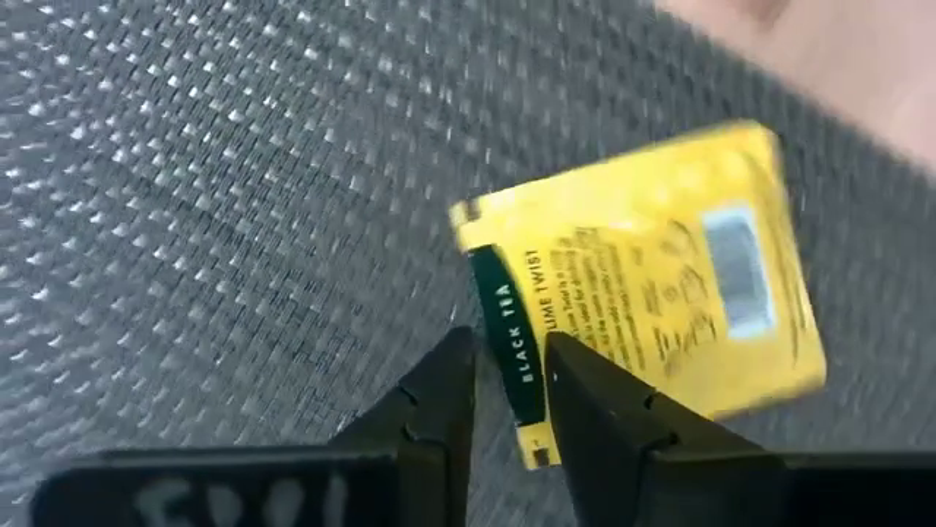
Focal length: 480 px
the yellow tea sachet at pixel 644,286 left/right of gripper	Right.
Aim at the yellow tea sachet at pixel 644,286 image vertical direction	Up.
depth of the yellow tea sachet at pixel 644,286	10.5 cm.
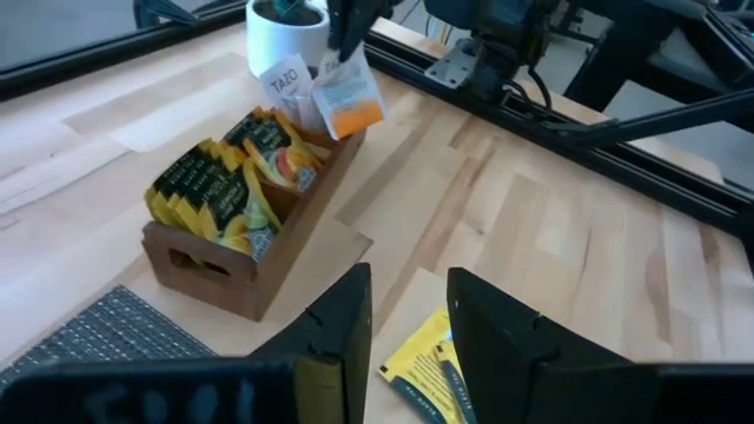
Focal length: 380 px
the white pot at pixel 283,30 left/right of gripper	Left.
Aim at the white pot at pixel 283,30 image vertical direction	Up.
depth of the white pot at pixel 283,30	41.8 cm.
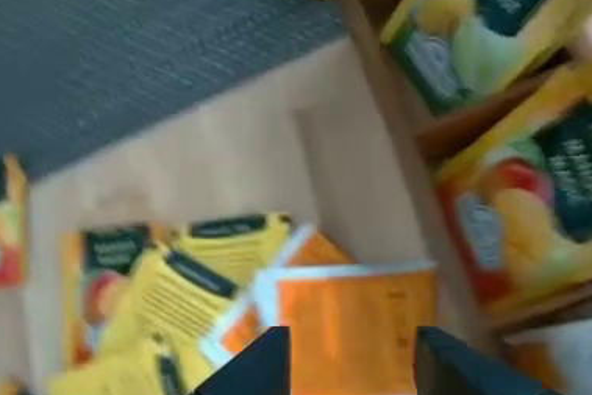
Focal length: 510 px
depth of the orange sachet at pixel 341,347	22.6 cm.
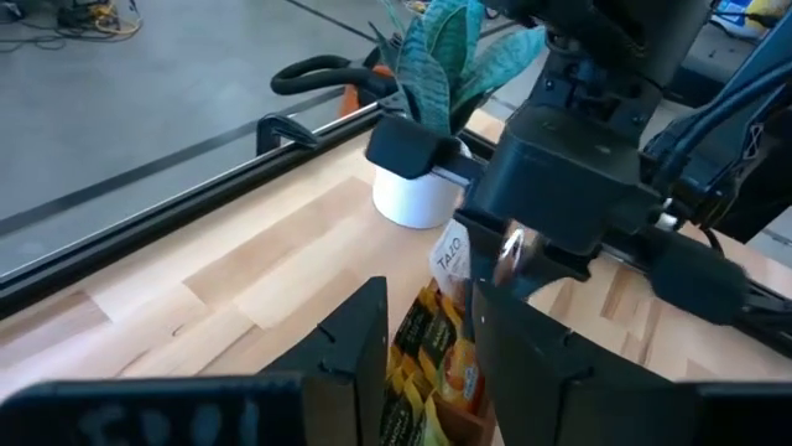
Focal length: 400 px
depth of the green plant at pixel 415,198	41.0 cm.
